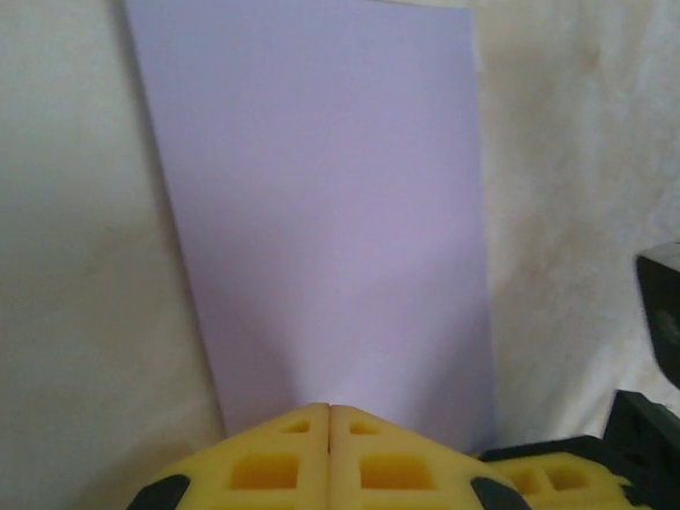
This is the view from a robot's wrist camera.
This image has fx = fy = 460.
How much extra depth does the spot at x=678, y=138 have over the spot at x=548, y=481?
around 5.5 in
What's the distance to the spot at x=667, y=113 from the camera position?
around 10.0 in
For this image, determine the depth of the spot at x=197, y=372.
around 3.4 in
Estimate the distance from the camera to the spot at x=172, y=352.
around 3.3 in
Could you work out the distance between the spot at x=179, y=89 and the spot at x=172, y=352?
around 1.9 in
What distance separates the spot at x=123, y=102 from the camera?
around 2.9 in
Taking depth into account, what's the distance between the spot at x=667, y=113 and the spot at x=197, y=372?
around 11.2 in
What depth does the camera see the spot at x=179, y=89 at?
around 3.1 in
